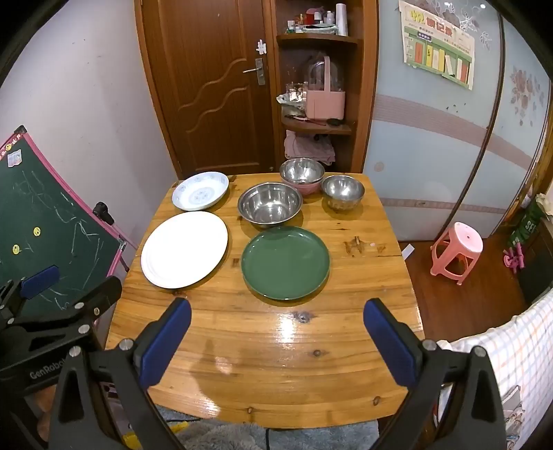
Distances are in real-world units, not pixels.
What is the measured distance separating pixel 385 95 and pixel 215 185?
28.39 inches

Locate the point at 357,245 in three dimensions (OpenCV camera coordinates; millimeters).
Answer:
(180, 15, 451)

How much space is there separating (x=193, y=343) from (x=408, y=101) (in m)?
1.04

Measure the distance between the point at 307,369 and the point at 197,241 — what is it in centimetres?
37.2

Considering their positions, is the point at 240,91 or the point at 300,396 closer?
the point at 300,396

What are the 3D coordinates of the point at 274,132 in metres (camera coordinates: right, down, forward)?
(-0.021, -0.747, 1.369)

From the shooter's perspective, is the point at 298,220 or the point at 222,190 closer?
the point at 298,220

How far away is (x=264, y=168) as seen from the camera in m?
1.61

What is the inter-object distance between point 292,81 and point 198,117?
701mm

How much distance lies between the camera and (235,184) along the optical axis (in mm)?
631

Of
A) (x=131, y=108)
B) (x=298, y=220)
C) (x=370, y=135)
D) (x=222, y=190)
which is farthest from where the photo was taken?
(x=131, y=108)

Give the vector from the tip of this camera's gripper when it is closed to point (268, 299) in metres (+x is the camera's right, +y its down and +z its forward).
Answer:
(-0.018, 0.078, 0.256)

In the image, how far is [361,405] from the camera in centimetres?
24.2

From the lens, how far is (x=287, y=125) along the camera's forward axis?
0.83 metres

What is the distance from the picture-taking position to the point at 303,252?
0.44 meters

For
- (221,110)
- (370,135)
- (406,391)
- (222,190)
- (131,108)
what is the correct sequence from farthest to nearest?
(221,110) > (131,108) > (370,135) > (222,190) > (406,391)

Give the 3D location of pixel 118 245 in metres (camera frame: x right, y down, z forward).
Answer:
(-0.612, 0.029, 0.649)

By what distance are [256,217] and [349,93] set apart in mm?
682

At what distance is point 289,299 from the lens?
1.251ft

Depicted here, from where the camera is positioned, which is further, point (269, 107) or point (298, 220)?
point (269, 107)

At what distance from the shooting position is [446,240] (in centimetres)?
110.1

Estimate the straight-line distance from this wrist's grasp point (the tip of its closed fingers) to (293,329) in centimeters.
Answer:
24.9

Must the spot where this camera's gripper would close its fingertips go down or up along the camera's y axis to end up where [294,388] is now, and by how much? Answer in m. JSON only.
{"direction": "down", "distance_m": 0.203}

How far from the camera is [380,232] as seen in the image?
472mm

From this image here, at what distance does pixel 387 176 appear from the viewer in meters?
0.90

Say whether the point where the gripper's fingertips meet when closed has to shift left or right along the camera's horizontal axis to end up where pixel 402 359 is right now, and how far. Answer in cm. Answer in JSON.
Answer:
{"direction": "right", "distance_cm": 4.9}

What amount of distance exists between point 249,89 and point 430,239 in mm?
1624
